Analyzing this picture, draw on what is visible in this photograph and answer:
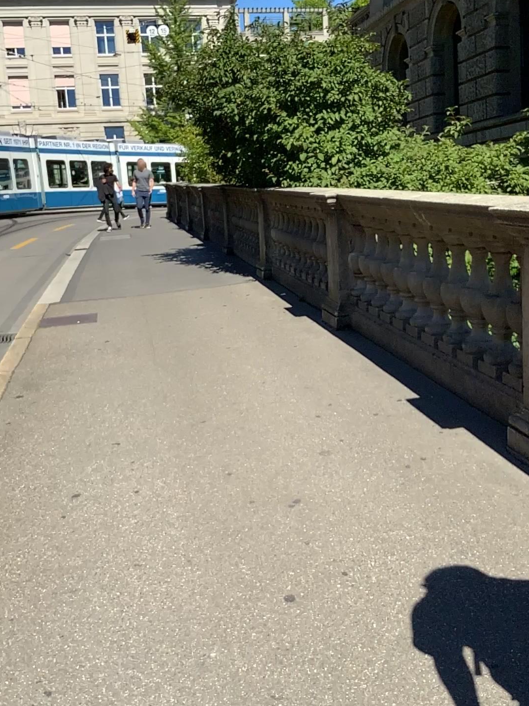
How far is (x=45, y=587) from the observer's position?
8.71 feet

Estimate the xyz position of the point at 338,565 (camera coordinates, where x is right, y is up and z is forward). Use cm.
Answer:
(24, -70, 264)

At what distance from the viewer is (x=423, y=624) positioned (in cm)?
227

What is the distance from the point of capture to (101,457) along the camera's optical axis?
3784 mm

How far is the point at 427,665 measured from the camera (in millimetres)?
2093

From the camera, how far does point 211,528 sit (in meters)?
2.98

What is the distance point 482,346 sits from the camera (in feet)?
13.2

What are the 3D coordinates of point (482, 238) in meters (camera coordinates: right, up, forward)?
(1.05, 0.55, 3.79)

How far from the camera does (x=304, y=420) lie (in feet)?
13.5

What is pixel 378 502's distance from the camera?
3.07 meters

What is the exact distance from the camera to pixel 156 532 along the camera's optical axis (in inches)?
118

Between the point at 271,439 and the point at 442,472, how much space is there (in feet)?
2.99

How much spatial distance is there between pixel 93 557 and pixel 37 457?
112 cm

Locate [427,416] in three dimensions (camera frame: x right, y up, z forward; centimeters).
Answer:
(83, -33, 405)
